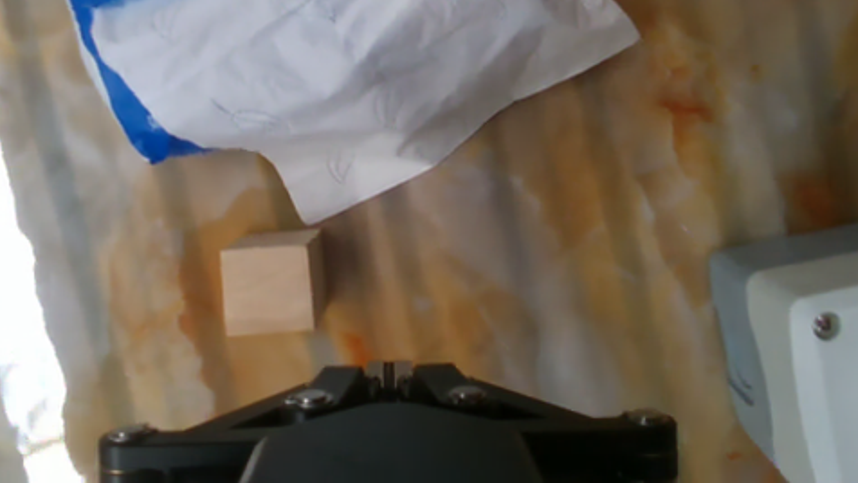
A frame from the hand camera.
the small wooden block breadth - 3.3 cm
